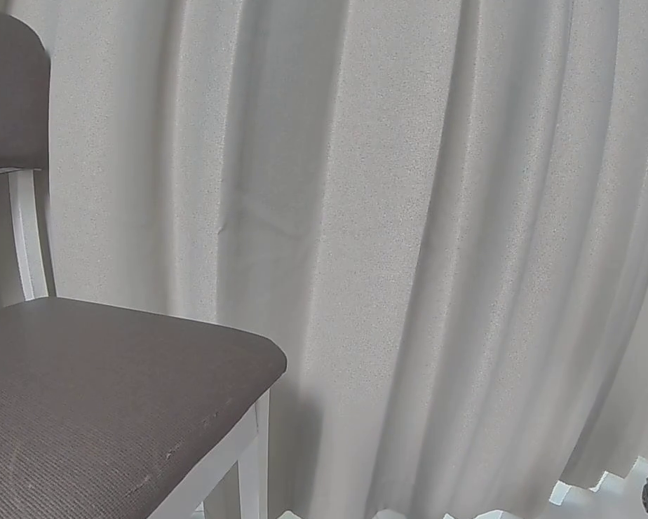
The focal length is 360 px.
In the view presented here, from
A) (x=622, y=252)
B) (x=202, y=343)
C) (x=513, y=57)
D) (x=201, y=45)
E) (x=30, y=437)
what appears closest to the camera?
(x=30, y=437)

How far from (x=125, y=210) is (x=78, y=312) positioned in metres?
0.140

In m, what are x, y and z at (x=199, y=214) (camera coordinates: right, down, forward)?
(-0.128, -0.050, 0.380)

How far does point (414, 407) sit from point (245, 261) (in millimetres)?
363

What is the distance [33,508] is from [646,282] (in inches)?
35.99

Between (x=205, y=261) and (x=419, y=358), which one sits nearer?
(x=205, y=261)

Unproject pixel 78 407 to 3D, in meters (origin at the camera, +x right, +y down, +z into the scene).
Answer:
(-0.149, 0.078, 0.180)

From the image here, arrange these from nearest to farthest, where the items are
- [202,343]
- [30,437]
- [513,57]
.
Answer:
1. [30,437]
2. [202,343]
3. [513,57]

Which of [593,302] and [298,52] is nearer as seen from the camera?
[298,52]

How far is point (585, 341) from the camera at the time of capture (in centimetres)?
52.7

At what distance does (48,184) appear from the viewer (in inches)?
16.92

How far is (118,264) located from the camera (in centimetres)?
44.0

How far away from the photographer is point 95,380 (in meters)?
0.212

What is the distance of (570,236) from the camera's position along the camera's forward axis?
0.486 m

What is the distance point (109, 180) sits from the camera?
42.2 cm

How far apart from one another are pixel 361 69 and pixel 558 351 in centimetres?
52.8

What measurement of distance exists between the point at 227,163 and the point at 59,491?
1.027 feet

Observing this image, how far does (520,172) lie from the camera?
443 mm

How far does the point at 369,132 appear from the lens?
1.487 ft

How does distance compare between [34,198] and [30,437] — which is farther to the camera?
[34,198]

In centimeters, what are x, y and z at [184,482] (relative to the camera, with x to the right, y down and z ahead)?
(-8.1, 12.0, 17.1)

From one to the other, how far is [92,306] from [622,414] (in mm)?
1033

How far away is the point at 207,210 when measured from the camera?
374mm
